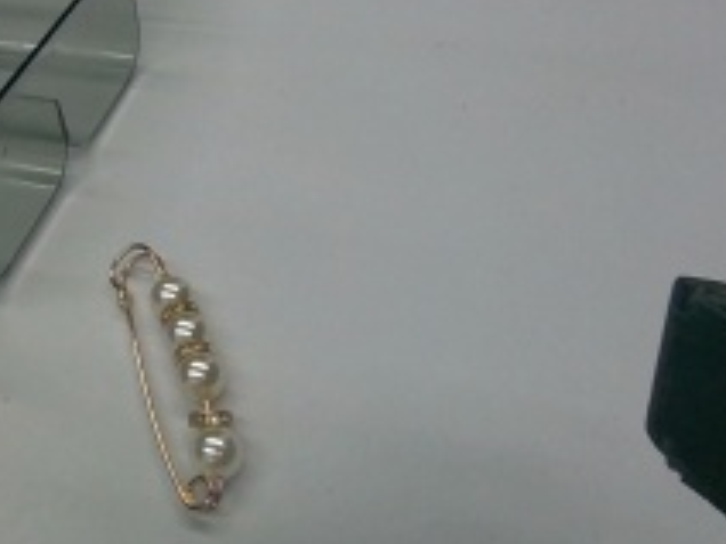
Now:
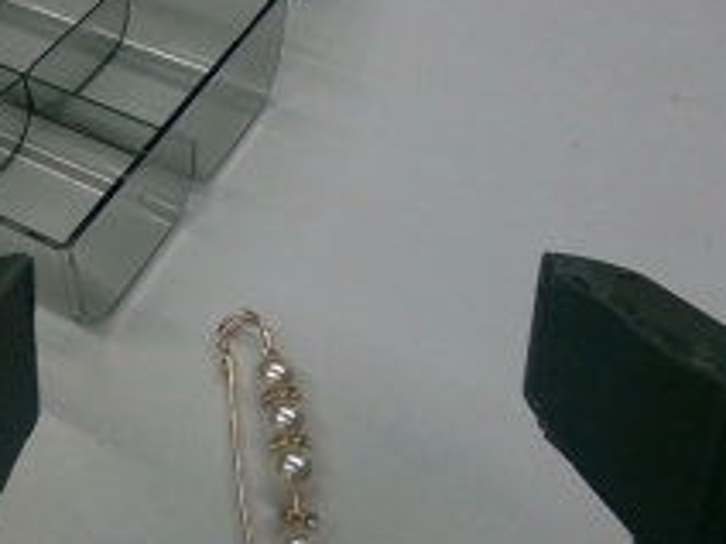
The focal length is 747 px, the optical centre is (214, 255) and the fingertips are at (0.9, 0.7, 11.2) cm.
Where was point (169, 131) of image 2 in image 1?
[15, 89]
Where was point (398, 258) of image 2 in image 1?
[283, 174]
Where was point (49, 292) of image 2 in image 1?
out of view
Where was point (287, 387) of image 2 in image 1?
[183, 302]
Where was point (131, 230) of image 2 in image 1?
[11, 199]
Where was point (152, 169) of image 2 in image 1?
[19, 136]
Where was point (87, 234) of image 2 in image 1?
out of view
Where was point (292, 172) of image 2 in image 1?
[170, 124]
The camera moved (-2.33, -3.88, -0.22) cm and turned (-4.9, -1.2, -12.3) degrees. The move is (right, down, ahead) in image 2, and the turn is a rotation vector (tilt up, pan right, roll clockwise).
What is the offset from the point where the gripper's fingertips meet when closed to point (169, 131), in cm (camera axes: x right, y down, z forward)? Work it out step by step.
Same point in image 1: (15, 89)
Lens distortion: small
With the camera's turn undone = (15, 89) rotated by (4.9, 1.2, 12.3) degrees = (74, -16)
Disparity in y = -16 - 131 = -147 px
Pixels from centre = -16 - 255 = -271 px
Depth = (focal length · move down - pixels from centre · move ahead) / disparity = (747 · (-3.88) - (-271) · (-0.22)) / (-147) = (-2898.36 - 59.62) / (-147) = -2957.98 / (-147) = 20.1 cm
Right of the camera = (x - centre x) · depth / focal length = (169 - 214) · 20.1 / 747 = -1.2 cm
Down from the camera = (y - centre y) · depth / focal length = (131 - 255) · 20.1 / 747 = -3.3 cm
Offset = (right, down, depth) - fingertips = (-1.2, -3.3, 20.1) - (0.9, 0.7, 11.2) = (-2.1, -4.0, 8.9) cm
Is that point where the fingertips would close? no
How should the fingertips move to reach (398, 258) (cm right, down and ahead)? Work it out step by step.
Same point in image 1: (283, 174)
Lens distortion: small
With the camera's turn undone = (283, 174) rotated by (4.9, 1.2, 12.3) degrees = (322, 127)
Disparity in y = 127 - 258 = -131 px
Pixels from centre = 127 - 255 = -128 px
Depth = (focal length · move down - pixels from centre · move ahead) / disparity = (747 · (-3.88) - (-128) · (-0.22)) / (-131) = (-2898.36 - 28.16) / (-131) = -2926.52 / (-131) = 22.3 cm
Right of the camera = (x - centre x) · depth / focal length = (398 - 214) · 22.3 / 747 = 5.5 cm
Down from the camera = (y - centre y) · depth / focal length = (258 - 255) · 22.3 / 747 = 0.1 cm
Offset = (right, down, depth) - fingertips = (5.5, 0.1, 22.3) - (0.9, 0.7, 11.2) = (4.6, -0.6, 11.1) cm
Is that point where the fingertips would close? no
